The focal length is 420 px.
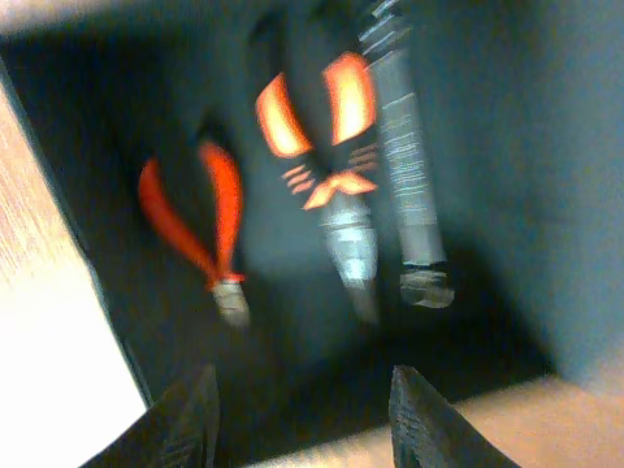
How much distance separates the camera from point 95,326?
0.794 ft

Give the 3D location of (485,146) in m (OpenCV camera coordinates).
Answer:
(0.092, -0.047, 0.225)

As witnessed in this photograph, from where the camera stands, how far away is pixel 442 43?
21.4cm

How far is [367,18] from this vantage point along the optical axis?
0.207 m

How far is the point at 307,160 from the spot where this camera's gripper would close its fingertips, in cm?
14.9

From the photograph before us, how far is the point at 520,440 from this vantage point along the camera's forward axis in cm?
29.5

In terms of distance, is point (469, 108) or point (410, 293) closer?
point (469, 108)

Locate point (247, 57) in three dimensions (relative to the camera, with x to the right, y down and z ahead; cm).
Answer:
(-3.2, -8.8, 20.8)

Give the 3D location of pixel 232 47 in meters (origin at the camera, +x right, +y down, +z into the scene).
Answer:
(-0.039, -0.092, 0.206)

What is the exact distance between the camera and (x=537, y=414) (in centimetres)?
29.1

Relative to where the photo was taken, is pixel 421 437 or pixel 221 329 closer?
pixel 421 437

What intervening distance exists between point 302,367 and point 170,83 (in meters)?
0.175

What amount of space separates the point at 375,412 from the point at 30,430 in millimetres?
214

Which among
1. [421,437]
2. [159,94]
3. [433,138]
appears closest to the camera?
[421,437]

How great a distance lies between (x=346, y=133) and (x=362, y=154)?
0.048ft

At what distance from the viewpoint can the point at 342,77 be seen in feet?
0.696

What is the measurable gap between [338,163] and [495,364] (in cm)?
13.4

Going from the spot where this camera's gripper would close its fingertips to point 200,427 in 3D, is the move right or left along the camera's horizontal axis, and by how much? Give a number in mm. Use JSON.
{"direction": "left", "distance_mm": 19}

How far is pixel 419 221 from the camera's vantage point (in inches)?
9.53

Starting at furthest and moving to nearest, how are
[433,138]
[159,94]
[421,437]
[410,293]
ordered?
[410,293] > [433,138] > [159,94] > [421,437]

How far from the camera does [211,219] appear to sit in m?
0.228

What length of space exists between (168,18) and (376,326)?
0.197 metres

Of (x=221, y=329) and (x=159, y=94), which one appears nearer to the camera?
(x=159, y=94)

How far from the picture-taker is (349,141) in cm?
22.5

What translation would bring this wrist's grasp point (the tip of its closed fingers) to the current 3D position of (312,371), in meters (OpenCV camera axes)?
(0.003, 0.048, 0.160)

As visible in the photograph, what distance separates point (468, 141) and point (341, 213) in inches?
3.13

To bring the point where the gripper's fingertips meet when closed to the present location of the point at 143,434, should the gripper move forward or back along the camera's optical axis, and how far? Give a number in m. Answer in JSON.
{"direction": "back", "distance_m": 0.032}
